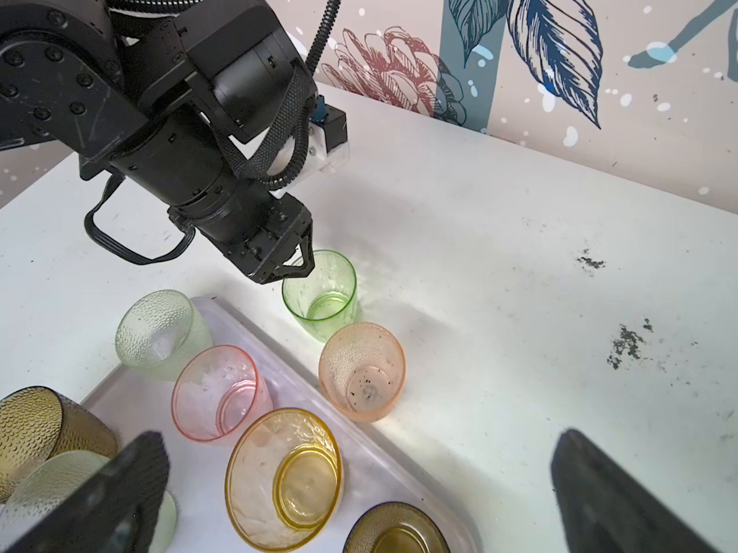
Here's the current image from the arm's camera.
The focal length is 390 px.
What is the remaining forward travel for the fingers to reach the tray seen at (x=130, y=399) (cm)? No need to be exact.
Roughly 23 cm

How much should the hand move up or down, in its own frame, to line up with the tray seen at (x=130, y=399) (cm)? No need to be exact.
Down 25 cm

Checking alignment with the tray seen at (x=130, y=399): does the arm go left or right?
Left

